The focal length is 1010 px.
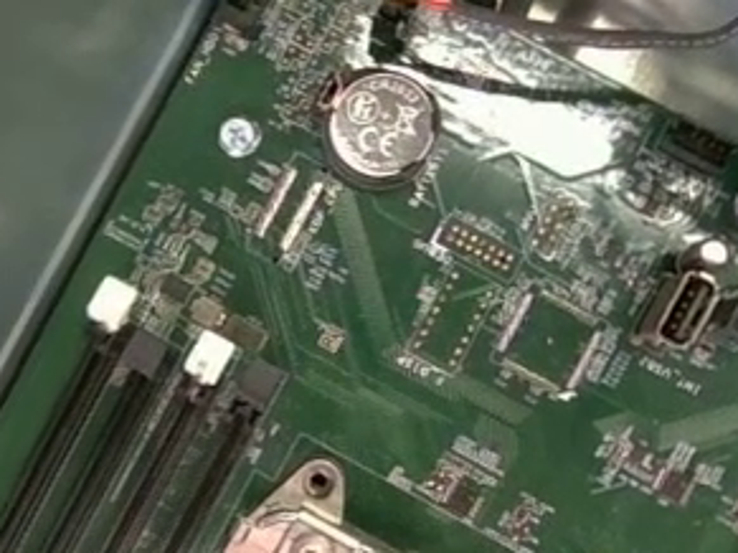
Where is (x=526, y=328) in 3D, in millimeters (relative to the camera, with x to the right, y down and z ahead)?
(30, 10, 199)

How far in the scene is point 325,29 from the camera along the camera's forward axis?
202 mm

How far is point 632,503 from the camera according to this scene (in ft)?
0.647

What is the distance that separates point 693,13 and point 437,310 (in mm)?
84

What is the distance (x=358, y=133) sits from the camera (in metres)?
0.194

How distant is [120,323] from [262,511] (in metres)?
0.046

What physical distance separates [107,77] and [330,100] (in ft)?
0.155

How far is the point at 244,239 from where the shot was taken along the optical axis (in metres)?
0.198

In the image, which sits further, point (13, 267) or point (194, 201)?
point (194, 201)

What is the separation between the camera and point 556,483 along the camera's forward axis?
0.197 meters

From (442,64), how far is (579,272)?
1.91 inches

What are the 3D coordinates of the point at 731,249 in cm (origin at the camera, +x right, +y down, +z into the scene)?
(7.0, -0.5, 20.3)

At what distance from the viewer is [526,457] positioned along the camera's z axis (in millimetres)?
197

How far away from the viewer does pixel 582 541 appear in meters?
0.196

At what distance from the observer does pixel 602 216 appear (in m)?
0.202

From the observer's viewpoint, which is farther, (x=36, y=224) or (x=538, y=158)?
(x=538, y=158)

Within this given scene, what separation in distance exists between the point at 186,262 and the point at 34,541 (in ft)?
0.207

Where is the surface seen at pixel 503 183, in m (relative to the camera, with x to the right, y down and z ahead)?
(0.026, -0.018, 0.201)

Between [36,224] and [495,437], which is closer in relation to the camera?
[36,224]

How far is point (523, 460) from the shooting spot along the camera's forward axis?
197 millimetres

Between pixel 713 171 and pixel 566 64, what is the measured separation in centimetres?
3.5
